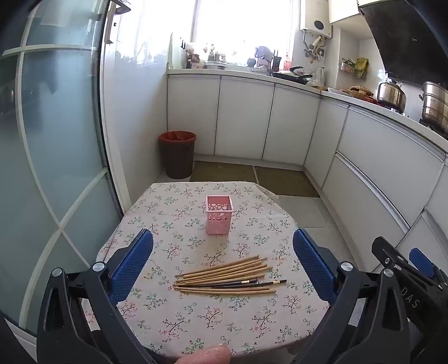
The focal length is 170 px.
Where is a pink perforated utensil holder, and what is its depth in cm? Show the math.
Position in the image: (217, 223)
Edge pixels: (219, 195), (219, 234)
Size in the image = 234 - 195 = 39 px
Physical size ≈ 12.2 cm
Distance = focal length * physical size / size in the image = 170 * 12.2 / 39 = 53.2 cm
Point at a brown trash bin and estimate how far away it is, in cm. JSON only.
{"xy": [176, 144], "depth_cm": 108.8}
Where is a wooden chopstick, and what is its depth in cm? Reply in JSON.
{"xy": [184, 291], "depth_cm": 35.6}
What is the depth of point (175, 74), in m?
1.07
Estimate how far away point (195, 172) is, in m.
1.35
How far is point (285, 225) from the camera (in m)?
0.59
